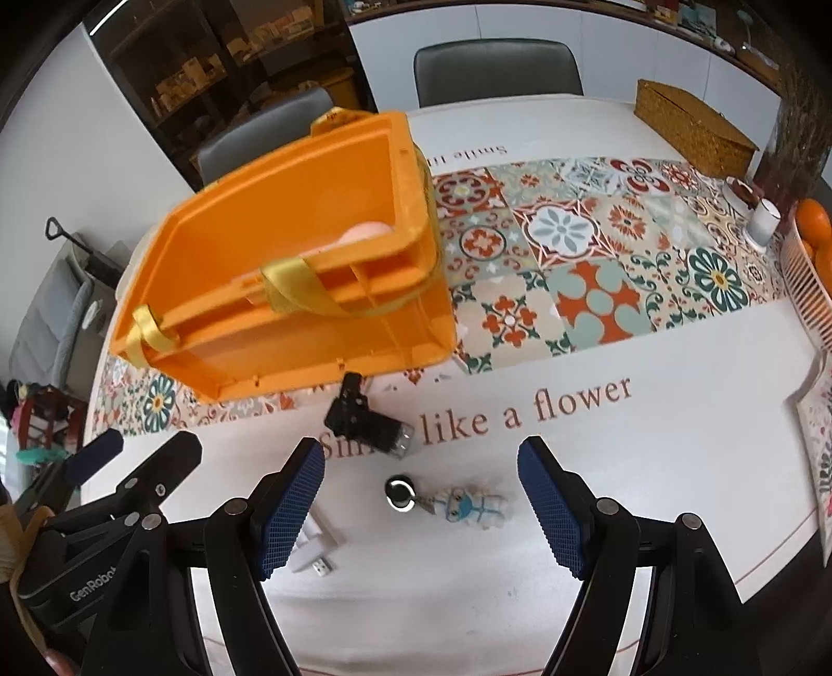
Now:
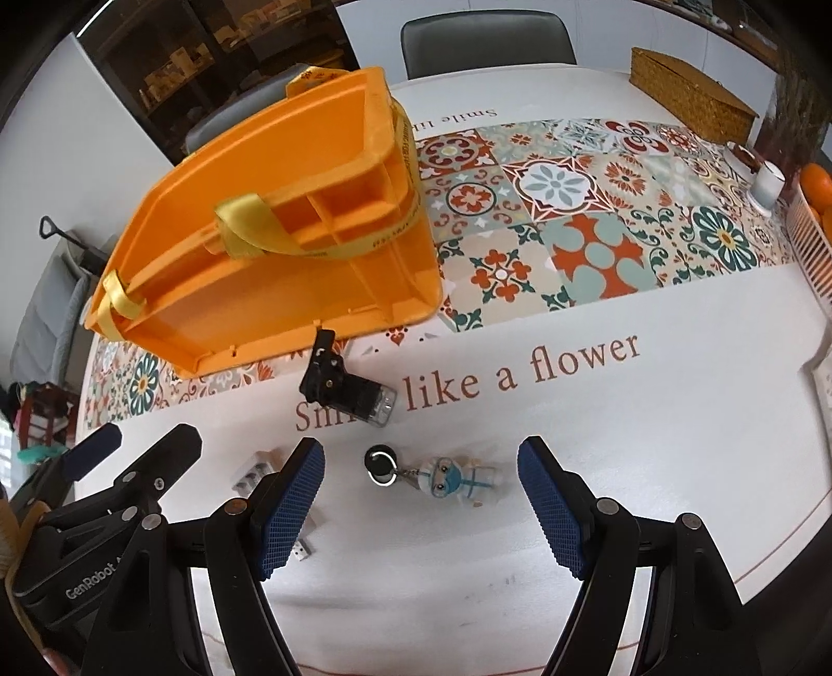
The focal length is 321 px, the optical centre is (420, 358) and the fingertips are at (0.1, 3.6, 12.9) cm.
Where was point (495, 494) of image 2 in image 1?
[502, 519]
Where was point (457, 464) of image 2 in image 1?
[468, 492]
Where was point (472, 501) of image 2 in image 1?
[481, 525]
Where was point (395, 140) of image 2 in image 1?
[427, 211]
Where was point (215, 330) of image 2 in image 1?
[239, 361]
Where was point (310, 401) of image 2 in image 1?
[336, 434]
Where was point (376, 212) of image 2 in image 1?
[408, 279]
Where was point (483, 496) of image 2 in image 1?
[491, 521]
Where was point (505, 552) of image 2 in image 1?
[510, 569]
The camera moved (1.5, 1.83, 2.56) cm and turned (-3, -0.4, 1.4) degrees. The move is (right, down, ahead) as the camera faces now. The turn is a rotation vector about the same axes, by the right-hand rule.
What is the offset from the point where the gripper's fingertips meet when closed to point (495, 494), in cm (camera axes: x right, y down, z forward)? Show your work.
Match in image 1: (502, 519)
Lens distortion: too large to triangulate
Depth by eye ≈ 19.2 cm
Right of the camera ≈ 4.9 cm
Down from the camera ≈ 8.9 cm
Offset = (right, down, depth) − fingertips = (4.9, 8.9, 19.2) − (0.1, 3.6, 12.9) = (4.8, 5.3, 6.3) cm
Between the fingers? no
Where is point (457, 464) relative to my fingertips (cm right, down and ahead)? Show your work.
Match in image 1: (468, 492)
Lens distortion: too large to triangulate
Depth by eye ≈ 18.9 cm
Right of the camera ≈ 2.3 cm
Down from the camera ≈ 6.5 cm
Offset = (right, down, depth) − fingertips = (2.3, 6.5, 18.9) − (0.1, 3.6, 12.9) = (2.2, 2.9, 6.0) cm
Between the fingers? no
